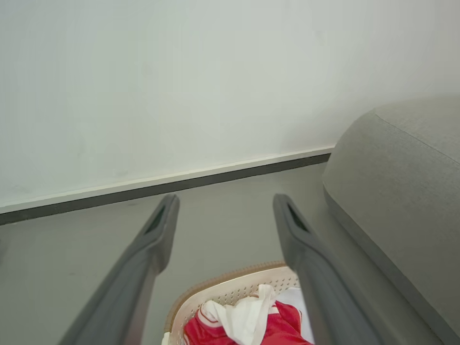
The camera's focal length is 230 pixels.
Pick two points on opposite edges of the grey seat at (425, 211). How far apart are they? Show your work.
Physical size ≈ 45.3 cm
Edge pixels: (425, 99), (425, 320)
Apparent size = 320 - 99 = 221 px
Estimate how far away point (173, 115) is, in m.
0.618
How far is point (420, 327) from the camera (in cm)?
46.5
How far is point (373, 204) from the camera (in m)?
0.492
